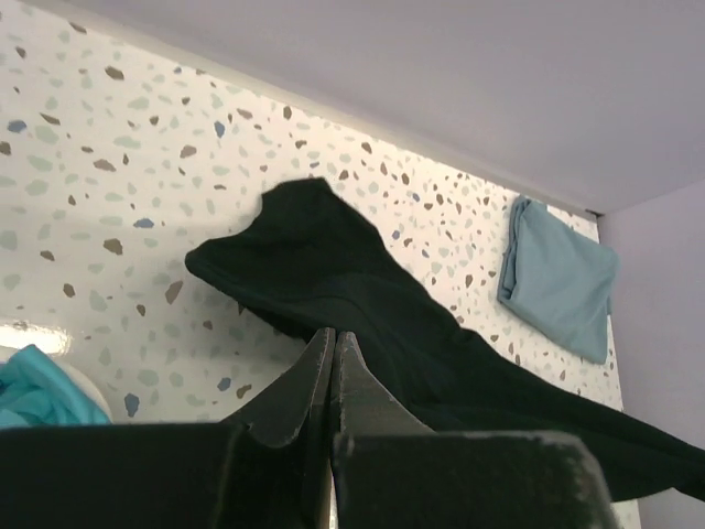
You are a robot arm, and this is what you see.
Need to know how much deeper the surface at [661, 88] is than the surface at [136, 251]. I need it in cm. Roughly is fine. Answer in JSON. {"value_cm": 15}
Compute the depth of the surface at [653, 464] in camera coordinates. I need it in cm. Roughly is fine. Answer in JSON. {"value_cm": 43}
distance from camera to the surface at [625, 281]? I need it in cm. Roughly is fine. Answer in JSON. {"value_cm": 91}
When you look at this picture and think about how far things are from the camera, which would you say is nearer, the surface at [347, 471] or the surface at [184, 233]? Answer in JSON. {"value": "surface at [347, 471]"}
